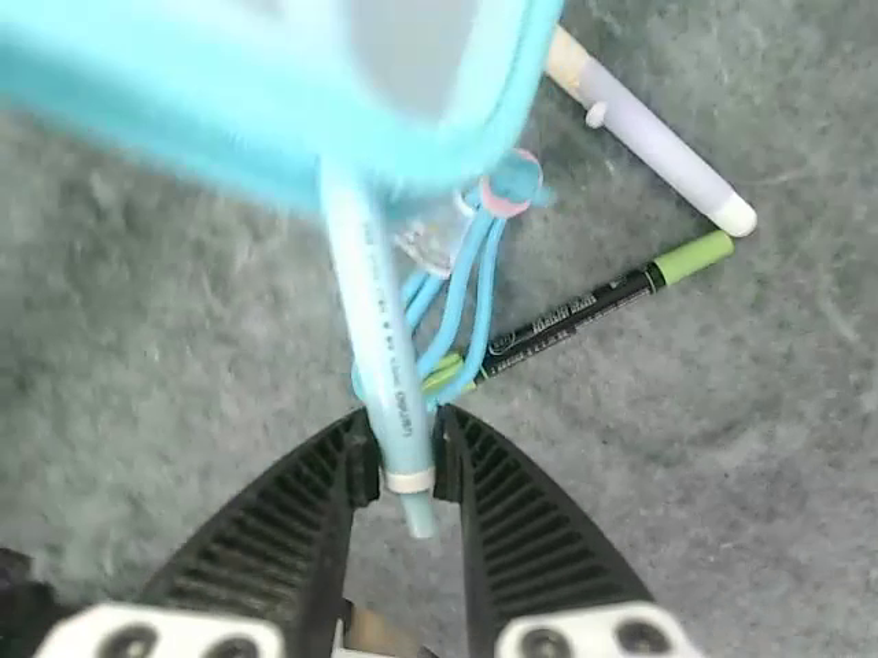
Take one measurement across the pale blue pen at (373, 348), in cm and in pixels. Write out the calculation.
True size: about 1.2 cm
Edges: (353, 353), (410, 341)
Size in pixels = sqrt((410 - 353)^2 + (353 - 341)^2) = 58 px
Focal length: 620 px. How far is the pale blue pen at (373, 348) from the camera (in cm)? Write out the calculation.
Depth = focal length * true size / size in pixels = 620 * 1.2 / 58 = 12.8 cm
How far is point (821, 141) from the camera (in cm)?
20.9
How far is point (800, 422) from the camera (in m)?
0.24
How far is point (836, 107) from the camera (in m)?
0.21
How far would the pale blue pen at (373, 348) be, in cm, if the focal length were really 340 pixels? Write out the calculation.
Depth = focal length * true size / size in pixels = 340 * 1.2 / 58 = 7.0 cm
